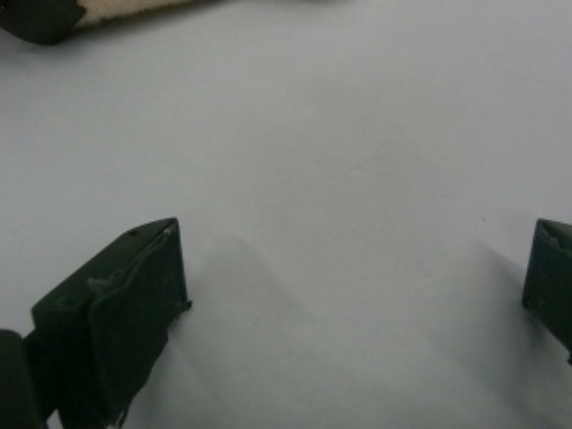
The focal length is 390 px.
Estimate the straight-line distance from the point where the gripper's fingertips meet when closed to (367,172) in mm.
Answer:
23

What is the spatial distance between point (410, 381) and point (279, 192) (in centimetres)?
6.2

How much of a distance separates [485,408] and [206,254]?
0.08 meters

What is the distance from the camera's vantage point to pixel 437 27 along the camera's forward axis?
0.14 meters

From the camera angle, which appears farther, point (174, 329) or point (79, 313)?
point (174, 329)

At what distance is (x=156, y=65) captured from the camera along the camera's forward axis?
0.475ft

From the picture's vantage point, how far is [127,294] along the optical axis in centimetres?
6.7

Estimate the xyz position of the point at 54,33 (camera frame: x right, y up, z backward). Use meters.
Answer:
(-0.082, 0.065, -0.146)

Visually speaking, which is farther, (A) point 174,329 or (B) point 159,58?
(B) point 159,58

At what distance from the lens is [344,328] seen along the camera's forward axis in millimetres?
98

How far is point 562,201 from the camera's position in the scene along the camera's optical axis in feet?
0.35

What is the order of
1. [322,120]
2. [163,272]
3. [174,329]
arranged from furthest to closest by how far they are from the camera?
[322,120]
[174,329]
[163,272]

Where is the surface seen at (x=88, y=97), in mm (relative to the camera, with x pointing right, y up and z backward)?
(-68, 41, -140)

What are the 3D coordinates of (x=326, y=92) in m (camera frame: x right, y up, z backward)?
(0.014, 0.042, -0.133)

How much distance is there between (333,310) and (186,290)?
0.04 m

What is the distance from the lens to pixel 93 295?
61mm

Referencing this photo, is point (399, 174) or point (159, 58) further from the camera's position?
point (159, 58)

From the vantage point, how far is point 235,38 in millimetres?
149

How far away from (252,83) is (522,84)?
0.312 ft

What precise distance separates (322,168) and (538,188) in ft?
0.22

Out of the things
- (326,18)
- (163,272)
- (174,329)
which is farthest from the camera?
(326,18)

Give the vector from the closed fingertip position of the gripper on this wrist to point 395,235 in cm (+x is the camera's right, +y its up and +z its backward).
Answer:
(1.2, 0.3, 0.3)

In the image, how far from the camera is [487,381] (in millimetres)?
89

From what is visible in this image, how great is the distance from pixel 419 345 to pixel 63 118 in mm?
133

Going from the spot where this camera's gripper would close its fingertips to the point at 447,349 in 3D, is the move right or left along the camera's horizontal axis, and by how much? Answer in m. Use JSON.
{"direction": "right", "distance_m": 0.021}

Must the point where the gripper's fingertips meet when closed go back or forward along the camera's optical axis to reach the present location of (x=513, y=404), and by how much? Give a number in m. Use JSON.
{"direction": "back", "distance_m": 0.024}

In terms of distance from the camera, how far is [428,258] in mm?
104
